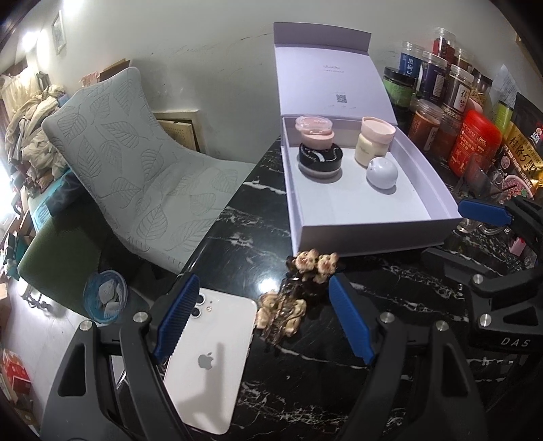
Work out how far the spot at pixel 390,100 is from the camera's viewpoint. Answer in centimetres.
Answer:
From the lens, the spot at pixel 390,100 is about 32.5cm away.
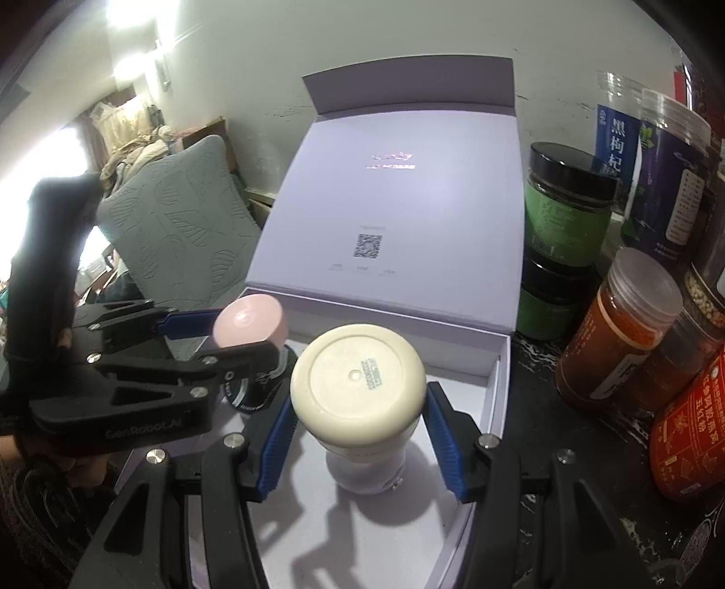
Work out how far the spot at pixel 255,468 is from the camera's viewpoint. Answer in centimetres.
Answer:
From the lens, the spot at pixel 255,468 is about 6.9cm away.
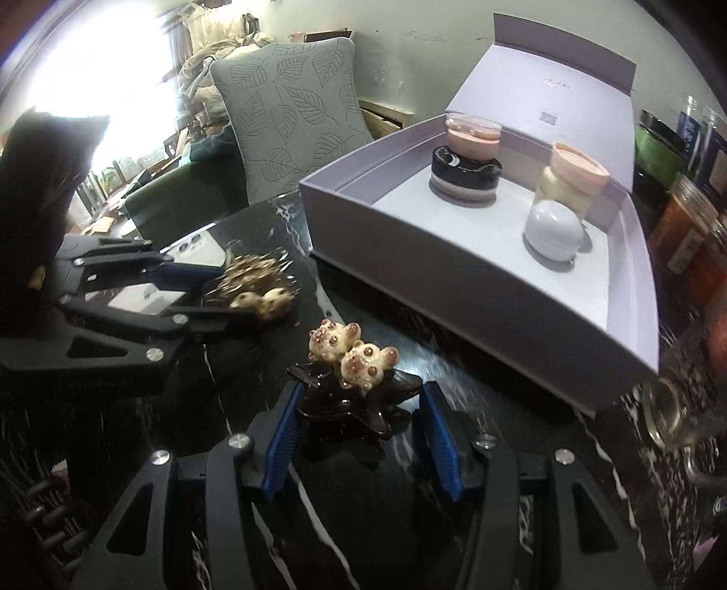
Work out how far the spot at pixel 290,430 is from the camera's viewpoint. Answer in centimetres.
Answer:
From the lens, the spot at pixel 290,430 is about 9.7cm away.
